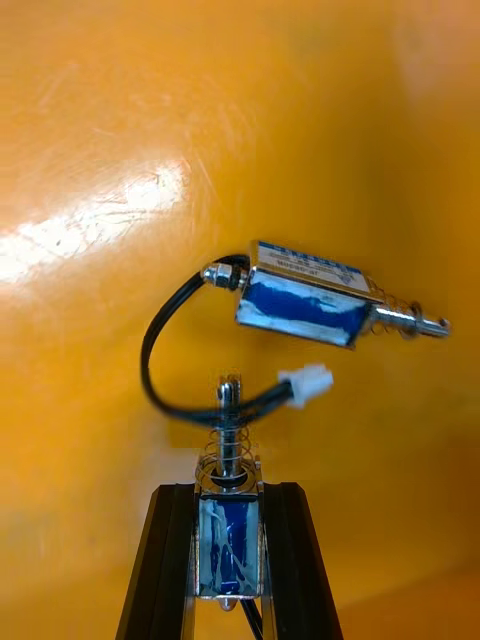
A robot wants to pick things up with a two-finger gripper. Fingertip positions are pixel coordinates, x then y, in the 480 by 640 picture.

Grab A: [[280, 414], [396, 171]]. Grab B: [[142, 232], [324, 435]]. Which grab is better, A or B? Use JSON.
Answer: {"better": "A", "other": "slips"}

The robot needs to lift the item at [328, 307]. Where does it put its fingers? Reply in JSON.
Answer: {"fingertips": [[297, 372], [354, 216]]}

